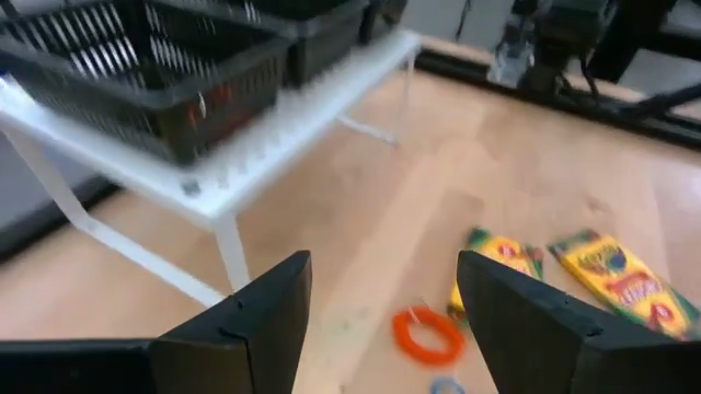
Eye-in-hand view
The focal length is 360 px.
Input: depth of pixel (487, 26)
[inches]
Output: 38.6 inches, roughly.
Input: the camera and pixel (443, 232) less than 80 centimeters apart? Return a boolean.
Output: True
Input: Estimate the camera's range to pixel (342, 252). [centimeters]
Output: I'd say 34.1 centimeters.
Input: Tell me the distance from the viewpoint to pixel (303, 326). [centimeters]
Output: 9.5 centimeters.
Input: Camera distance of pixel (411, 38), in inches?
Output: I'd estimate 15.1 inches.
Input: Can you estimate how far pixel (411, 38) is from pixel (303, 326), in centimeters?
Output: Somewhere around 36.6 centimeters.
